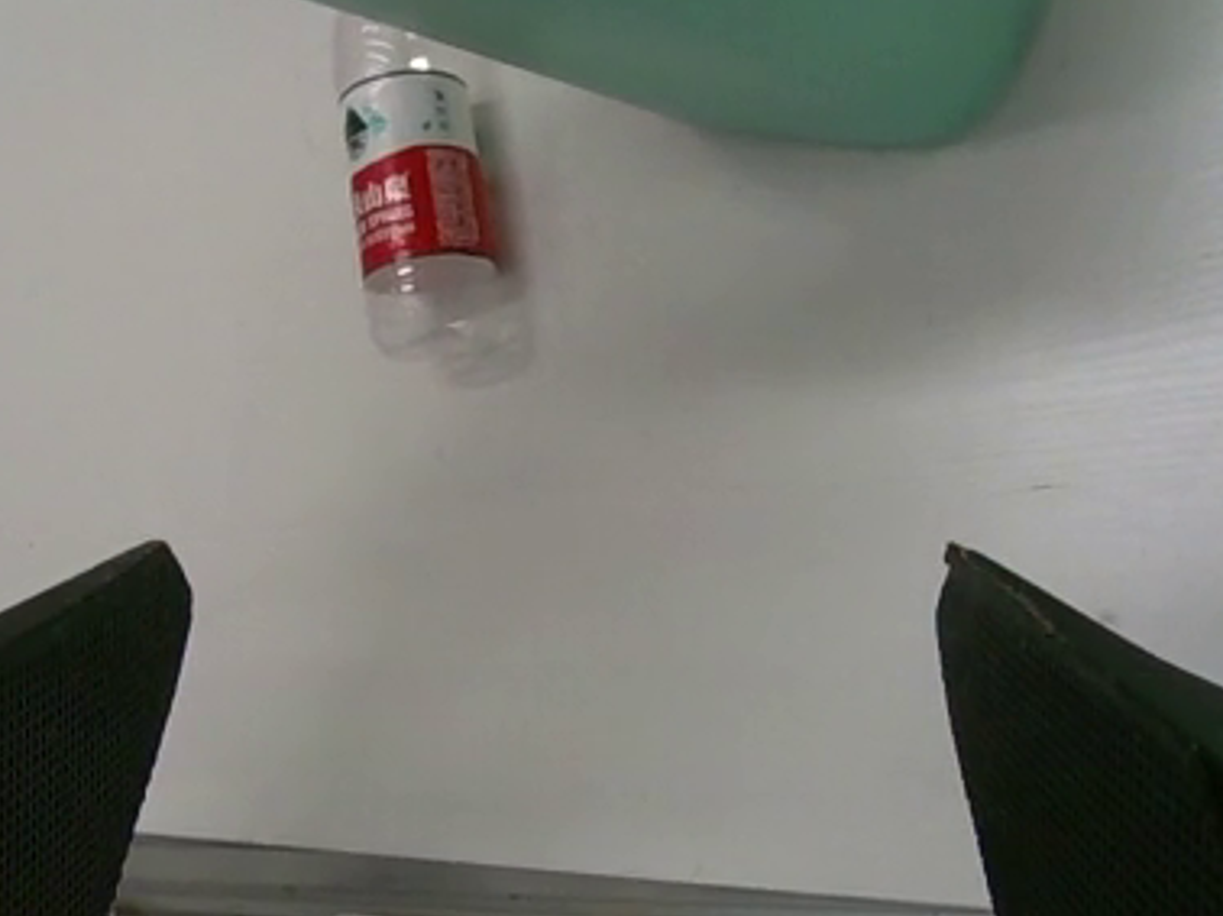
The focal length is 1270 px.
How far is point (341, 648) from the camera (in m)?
0.68
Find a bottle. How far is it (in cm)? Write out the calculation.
Pixel: (406, 111)
Edges: (354, 210), (487, 184)
Span in pixels = sqrt((487 - 354)^2 + (210 - 184)^2) = 136 px
Physical span ≈ 6.3 cm
Depth = focal length * physical span / span in pixels = 1270 * 6.3 / 136 = 58.8 cm
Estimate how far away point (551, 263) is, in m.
0.60
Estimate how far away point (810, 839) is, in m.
0.52
